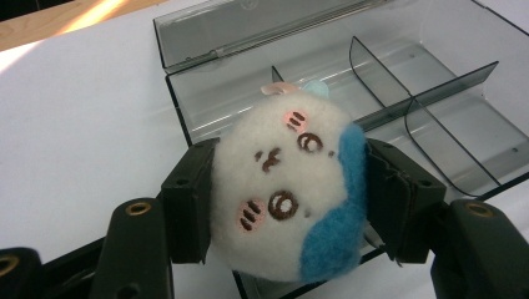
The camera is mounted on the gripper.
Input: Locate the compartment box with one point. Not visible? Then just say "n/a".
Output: <399, 94>
